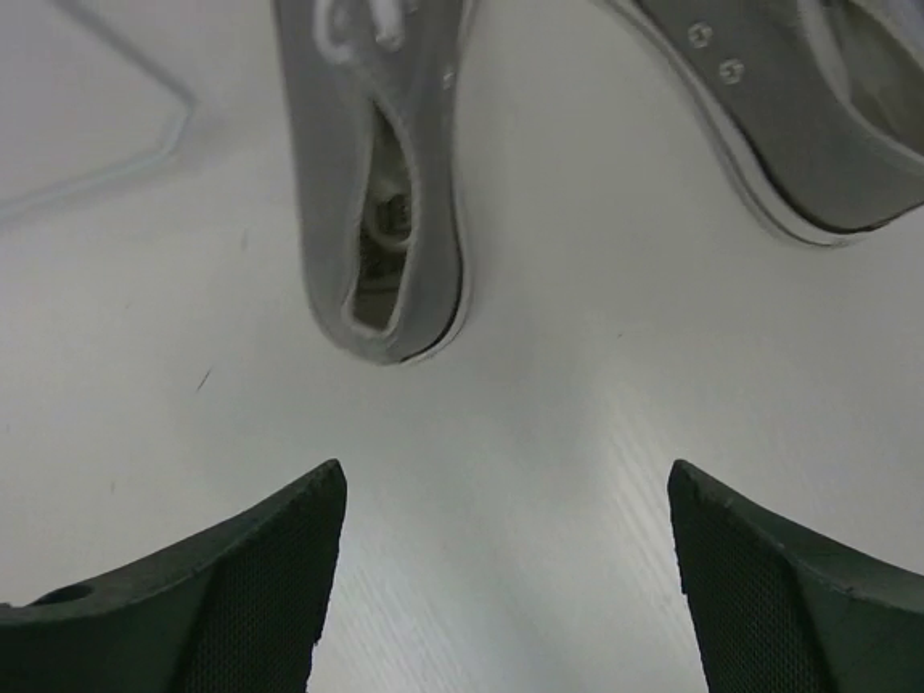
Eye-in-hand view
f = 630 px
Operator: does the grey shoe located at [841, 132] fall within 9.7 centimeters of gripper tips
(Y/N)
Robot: N.
